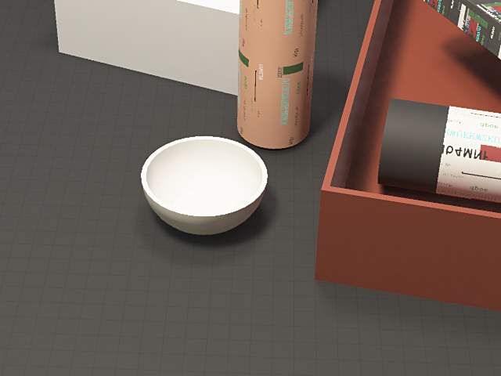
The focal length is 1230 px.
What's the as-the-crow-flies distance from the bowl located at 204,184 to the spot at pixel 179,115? about 90 mm
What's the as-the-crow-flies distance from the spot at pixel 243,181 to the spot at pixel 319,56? about 187 mm
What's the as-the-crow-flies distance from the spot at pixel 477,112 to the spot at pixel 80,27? about 322 mm
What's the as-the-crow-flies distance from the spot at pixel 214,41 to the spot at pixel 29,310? about 265 mm
